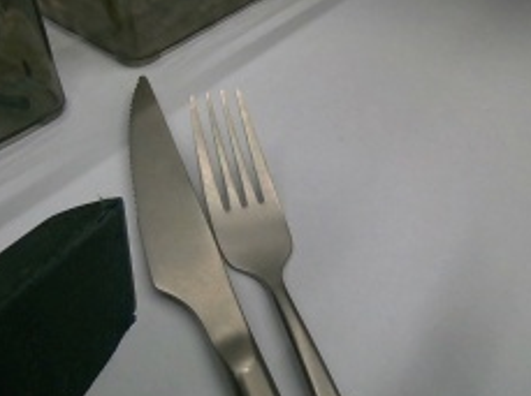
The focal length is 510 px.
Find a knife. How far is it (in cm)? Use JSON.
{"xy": [186, 267], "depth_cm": 15.1}
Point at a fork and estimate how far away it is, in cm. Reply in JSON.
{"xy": [246, 218], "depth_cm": 17.0}
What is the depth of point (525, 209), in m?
0.190
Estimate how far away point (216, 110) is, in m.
0.206
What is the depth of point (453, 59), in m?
0.251
